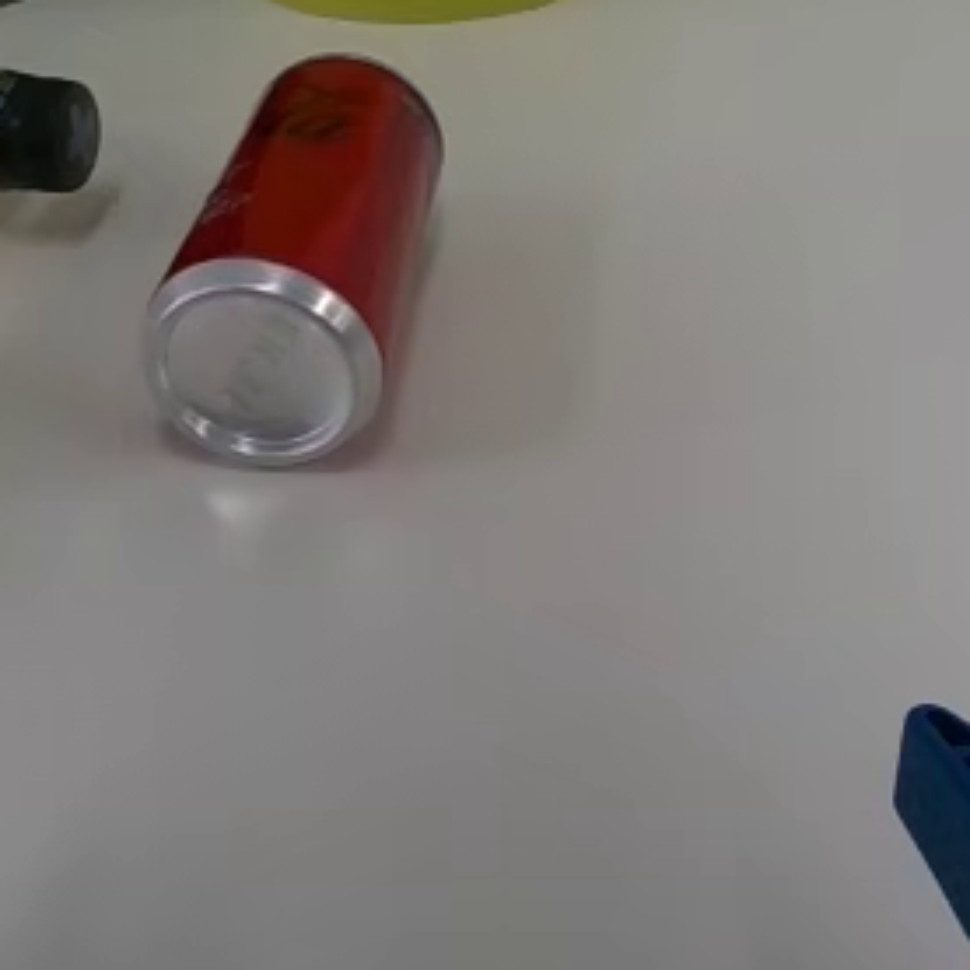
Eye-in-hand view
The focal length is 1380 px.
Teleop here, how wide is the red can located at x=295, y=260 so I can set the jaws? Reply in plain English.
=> Something like 5.1cm.
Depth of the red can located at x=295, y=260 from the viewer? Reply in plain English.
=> Approximately 27.5cm.
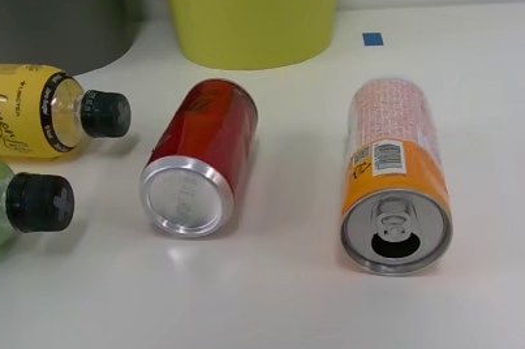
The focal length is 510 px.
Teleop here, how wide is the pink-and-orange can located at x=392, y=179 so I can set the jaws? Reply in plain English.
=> Something like 4.7cm.
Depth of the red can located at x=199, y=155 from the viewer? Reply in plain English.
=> Approximately 25.9cm.
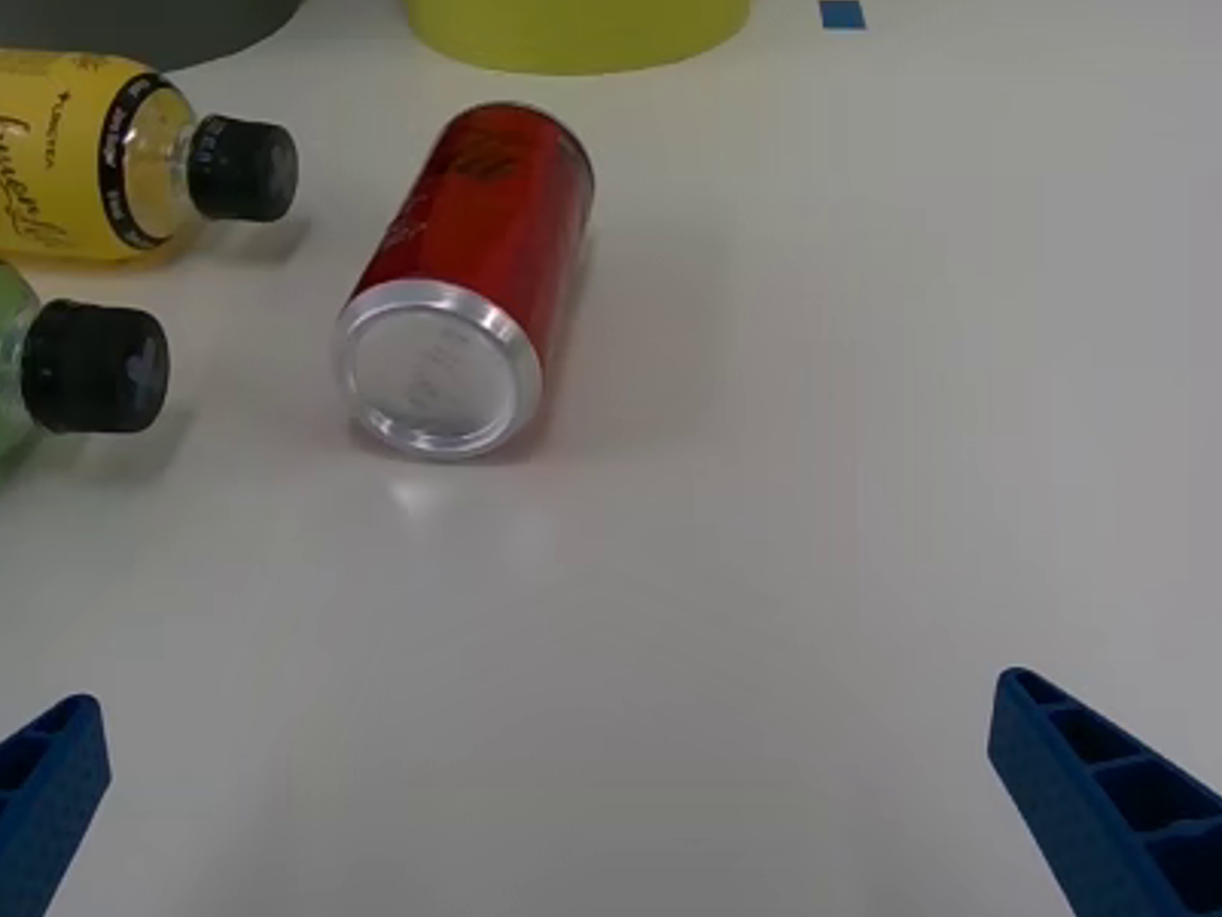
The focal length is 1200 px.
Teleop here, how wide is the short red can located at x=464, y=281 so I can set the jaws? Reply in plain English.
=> Something like 5.1cm.
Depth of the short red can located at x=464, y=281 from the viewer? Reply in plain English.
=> Approximately 27.5cm.
